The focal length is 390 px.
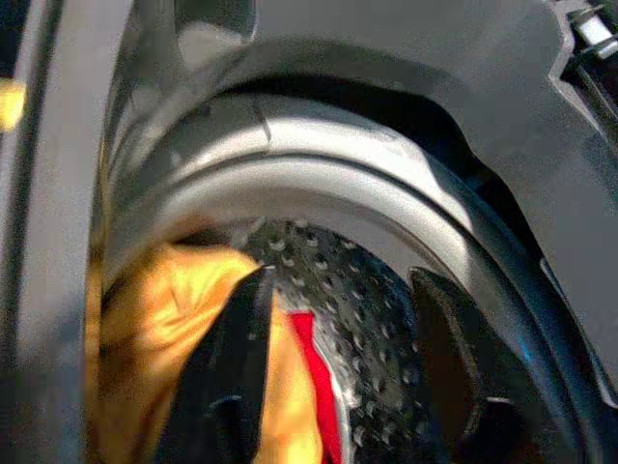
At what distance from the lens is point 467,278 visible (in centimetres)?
32.7

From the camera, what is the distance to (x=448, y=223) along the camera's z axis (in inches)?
12.57

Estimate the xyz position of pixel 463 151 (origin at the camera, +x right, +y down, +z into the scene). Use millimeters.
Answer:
(120, -59, 304)

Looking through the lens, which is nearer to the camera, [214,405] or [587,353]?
[214,405]

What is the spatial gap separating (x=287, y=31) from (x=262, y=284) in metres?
0.13

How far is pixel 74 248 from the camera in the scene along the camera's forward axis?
0.287ft

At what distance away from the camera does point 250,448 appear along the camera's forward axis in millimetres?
73

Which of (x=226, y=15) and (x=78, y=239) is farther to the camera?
(x=226, y=15)

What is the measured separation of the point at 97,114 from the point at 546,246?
305 mm

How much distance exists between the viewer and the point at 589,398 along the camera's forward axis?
288 mm

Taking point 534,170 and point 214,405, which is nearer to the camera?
point 214,405

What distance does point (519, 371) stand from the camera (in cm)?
7.3

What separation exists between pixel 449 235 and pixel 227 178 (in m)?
0.19

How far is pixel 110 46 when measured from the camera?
99 millimetres

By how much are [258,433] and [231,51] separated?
15.3 cm

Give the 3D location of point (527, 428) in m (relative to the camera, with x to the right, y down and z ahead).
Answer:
(0.036, 0.033, 0.064)

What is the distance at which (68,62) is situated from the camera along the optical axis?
0.09m
